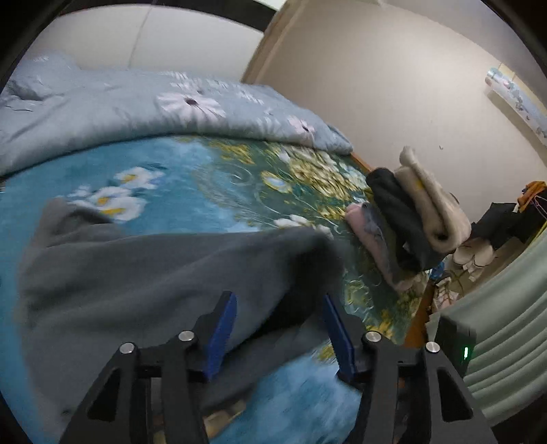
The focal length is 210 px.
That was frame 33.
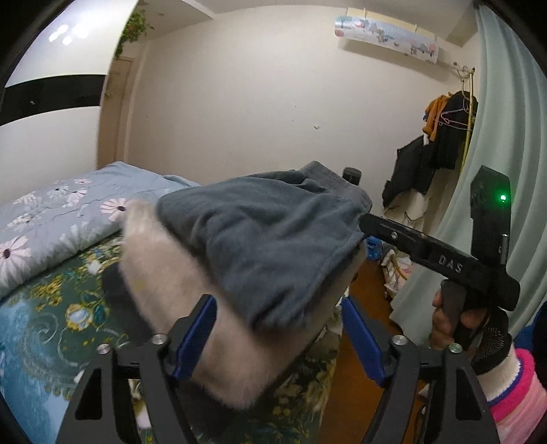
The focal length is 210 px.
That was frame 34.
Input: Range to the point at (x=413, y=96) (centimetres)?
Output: 118.1
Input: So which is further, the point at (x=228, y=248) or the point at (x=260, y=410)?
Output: point at (x=260, y=410)
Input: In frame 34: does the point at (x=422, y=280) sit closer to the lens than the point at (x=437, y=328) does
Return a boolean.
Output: false
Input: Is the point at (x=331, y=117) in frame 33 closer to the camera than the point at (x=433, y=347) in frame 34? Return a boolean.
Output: false
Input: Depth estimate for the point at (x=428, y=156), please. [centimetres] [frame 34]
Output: 112.4
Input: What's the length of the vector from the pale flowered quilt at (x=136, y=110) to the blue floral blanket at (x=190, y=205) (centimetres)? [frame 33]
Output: 34.0
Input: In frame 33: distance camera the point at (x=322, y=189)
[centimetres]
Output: 58.8
